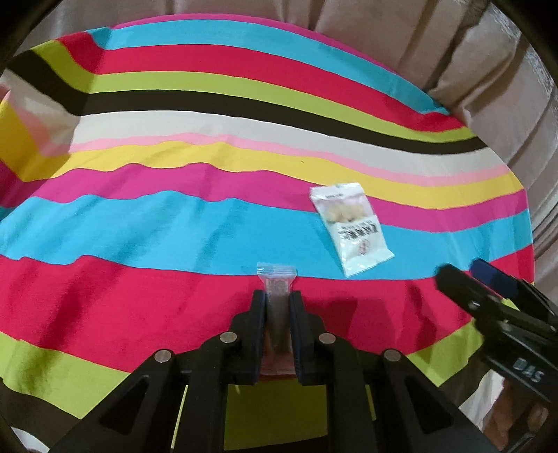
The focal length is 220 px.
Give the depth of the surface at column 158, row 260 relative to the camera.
12.4 centimetres.

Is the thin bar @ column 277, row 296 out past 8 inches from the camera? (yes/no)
No.

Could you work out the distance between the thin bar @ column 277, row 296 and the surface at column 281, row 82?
33.4 centimetres.

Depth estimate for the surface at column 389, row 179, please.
27.1 centimetres.

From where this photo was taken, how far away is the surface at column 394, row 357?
6.1 centimetres.

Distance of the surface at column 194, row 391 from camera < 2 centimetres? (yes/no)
No.

